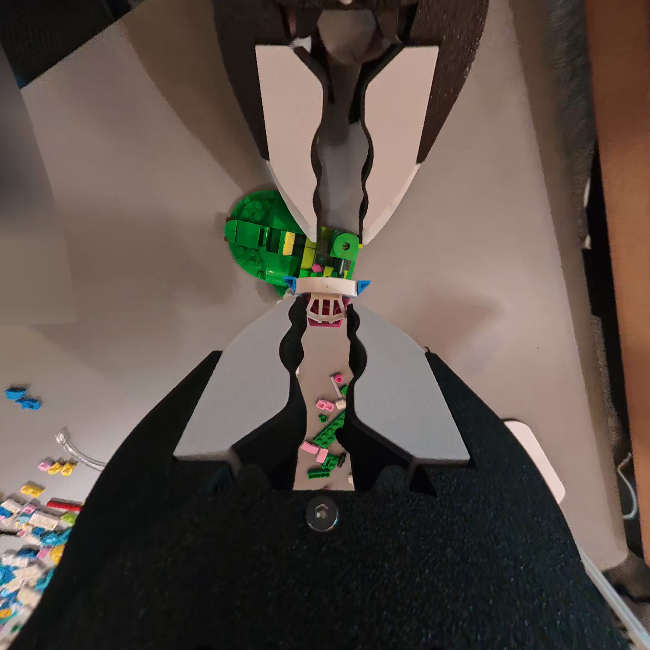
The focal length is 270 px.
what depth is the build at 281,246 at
18.8 cm
